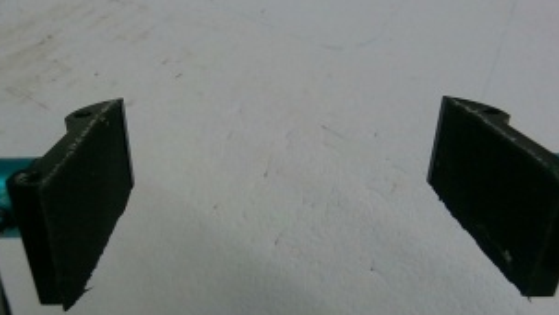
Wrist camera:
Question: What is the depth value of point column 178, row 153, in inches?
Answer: 7.1

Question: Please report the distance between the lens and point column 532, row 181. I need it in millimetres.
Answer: 81

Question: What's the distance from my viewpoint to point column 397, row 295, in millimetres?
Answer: 153

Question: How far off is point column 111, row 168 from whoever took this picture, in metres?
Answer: 0.095

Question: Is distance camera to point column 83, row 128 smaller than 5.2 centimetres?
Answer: no

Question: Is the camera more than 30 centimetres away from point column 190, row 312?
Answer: no

